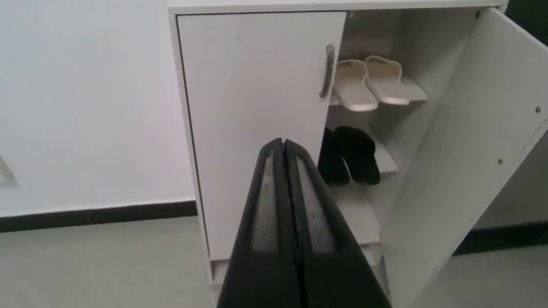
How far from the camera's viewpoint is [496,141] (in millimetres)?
588

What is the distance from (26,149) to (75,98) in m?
0.241

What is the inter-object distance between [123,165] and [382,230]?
2.658ft

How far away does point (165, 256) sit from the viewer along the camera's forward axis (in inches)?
41.89

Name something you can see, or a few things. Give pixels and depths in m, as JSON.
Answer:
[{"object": "black slippers", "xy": [349, 152], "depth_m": 0.918}, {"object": "beige slippers", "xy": [373, 79], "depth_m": 0.769}]

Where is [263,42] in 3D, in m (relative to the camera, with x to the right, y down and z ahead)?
(-0.017, -0.174, 0.526)

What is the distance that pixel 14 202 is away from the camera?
1017mm

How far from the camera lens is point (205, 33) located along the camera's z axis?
1.626 feet

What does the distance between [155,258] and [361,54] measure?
87.8 cm

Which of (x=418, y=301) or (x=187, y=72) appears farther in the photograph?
(x=418, y=301)

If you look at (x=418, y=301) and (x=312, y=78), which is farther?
(x=418, y=301)

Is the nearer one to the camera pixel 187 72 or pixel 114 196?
pixel 187 72

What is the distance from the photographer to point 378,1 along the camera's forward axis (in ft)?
1.723

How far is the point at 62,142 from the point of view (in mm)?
910

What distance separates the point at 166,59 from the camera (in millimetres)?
806

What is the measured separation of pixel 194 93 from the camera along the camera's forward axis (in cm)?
55.3

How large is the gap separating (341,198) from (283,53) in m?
0.664

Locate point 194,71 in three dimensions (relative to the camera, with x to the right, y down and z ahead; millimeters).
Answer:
(-127, -131, 529)
